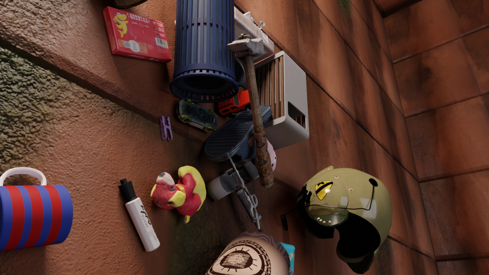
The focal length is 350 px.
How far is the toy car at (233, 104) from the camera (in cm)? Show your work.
Endpoints: (218, 112), (249, 96)
Real size ≈ 8.2 cm
Size in pixels = √((249 − 218)² + (112 − 96)²) = 35 px
Depth = focal length × real size ÷ size in pixels = 350 × 8.2 ÷ 35 = 82.0 cm
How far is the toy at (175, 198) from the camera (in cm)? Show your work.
Endpoints: (157, 177), (203, 203)
Real size ≈ 9.7 cm
Size in pixels = √((203 − 157)² + (203 − 177)²) = 53 px
Depth = focal length × real size ÷ size in pixels = 350 × 9.7 ÷ 53 = 64.1 cm
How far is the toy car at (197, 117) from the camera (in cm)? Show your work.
Endpoints: (177, 107), (217, 123)
Real size ≈ 9.2 cm
Size in pixels = √((217 − 177)² + (123 − 107)²) = 43 px
Depth = focal length × real size ÷ size in pixels = 350 × 9.2 ÷ 43 = 74.9 cm
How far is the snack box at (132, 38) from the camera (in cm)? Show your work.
Endpoints: (103, 9), (170, 60)
Real size ≈ 16.6 cm
Size in pixels = √((170 − 103)² + (60 − 9)²) = 84 px
Depth = focal length × real size ÷ size in pixels = 350 × 16.6 ÷ 84 = 69.2 cm
